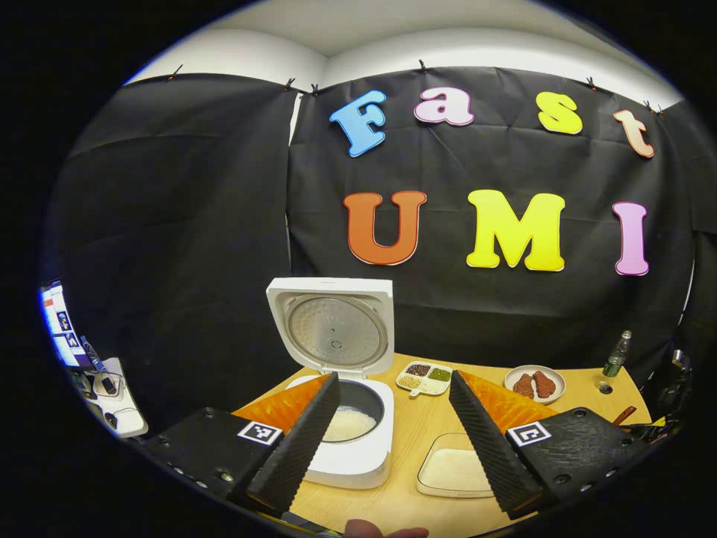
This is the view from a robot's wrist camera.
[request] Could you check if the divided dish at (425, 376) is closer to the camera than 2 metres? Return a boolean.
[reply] true
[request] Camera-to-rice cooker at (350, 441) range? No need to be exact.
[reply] 0.28 metres
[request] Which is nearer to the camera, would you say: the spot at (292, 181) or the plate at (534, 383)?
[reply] the plate at (534, 383)
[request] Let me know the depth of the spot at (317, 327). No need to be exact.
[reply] 0.44 metres
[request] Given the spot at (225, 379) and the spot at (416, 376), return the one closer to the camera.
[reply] the spot at (416, 376)
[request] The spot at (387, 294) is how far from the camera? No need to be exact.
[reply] 0.37 metres
